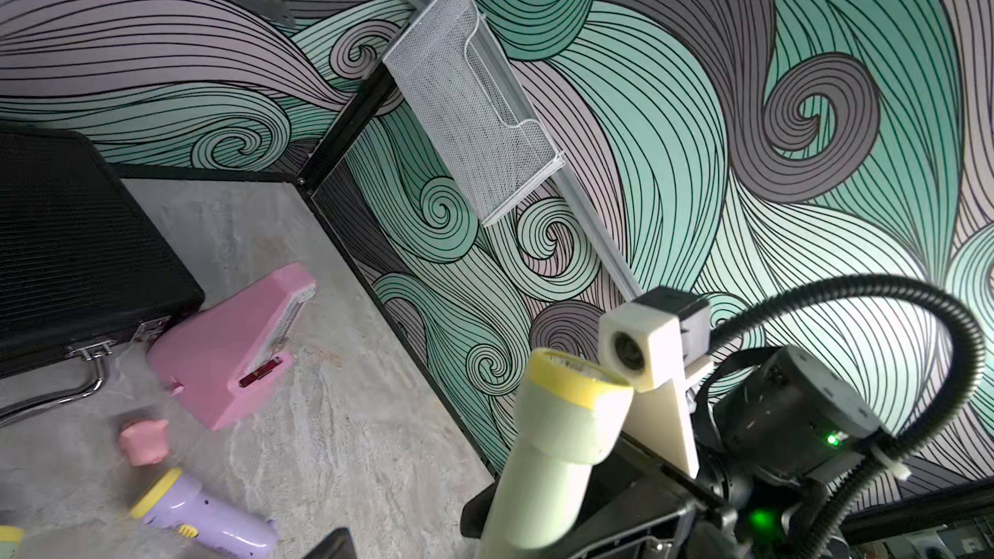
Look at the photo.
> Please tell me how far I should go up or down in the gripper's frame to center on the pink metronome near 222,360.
4.3 inches down.
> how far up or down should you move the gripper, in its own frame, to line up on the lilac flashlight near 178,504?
8.0 inches down.
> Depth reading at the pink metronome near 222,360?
Approx. 14.8 inches.
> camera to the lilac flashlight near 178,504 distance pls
Approx. 13.4 inches.
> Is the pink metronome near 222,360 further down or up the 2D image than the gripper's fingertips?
Up.
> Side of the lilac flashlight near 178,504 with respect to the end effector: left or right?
Left.
